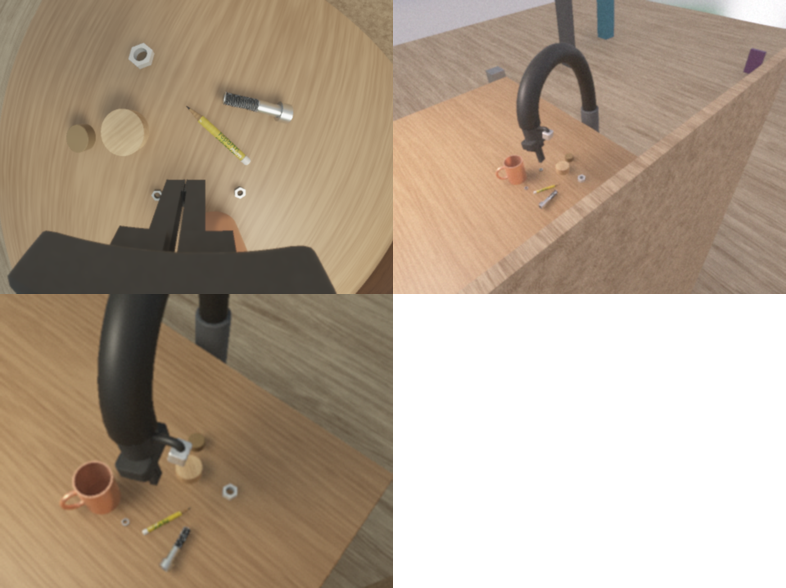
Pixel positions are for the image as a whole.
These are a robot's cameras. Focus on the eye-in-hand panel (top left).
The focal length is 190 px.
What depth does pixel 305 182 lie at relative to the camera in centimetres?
23.9

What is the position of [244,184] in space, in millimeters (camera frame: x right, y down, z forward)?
(61, 48, 236)

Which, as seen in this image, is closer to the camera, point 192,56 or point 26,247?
point 192,56

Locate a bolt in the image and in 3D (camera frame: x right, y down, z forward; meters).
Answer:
[260, 106], at (0.072, -0.045, 0.202)

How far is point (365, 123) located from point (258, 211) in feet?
0.77

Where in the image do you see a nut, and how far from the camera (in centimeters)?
(137, 51), 20.1 centimeters

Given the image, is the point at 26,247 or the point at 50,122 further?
the point at 26,247

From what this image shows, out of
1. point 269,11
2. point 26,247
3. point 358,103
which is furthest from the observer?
point 26,247

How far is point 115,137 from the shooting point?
0.20 metres

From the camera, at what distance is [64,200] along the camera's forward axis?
23.5cm

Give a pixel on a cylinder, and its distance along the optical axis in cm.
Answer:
[125,132], 19.7 cm

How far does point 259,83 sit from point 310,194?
17.7 cm

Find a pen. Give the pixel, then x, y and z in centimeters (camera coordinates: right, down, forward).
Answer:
(220, 137), at (2.8, -1.1, 21.7)

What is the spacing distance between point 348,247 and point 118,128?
461 mm

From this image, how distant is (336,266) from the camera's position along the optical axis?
0.896ft

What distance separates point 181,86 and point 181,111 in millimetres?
30

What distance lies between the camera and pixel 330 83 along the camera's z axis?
218 mm

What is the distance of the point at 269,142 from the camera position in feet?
0.75

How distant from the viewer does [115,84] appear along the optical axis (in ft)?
0.70

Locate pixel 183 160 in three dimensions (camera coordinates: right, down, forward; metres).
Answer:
(-0.015, 0.016, 0.230)

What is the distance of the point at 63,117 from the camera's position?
8.55 inches
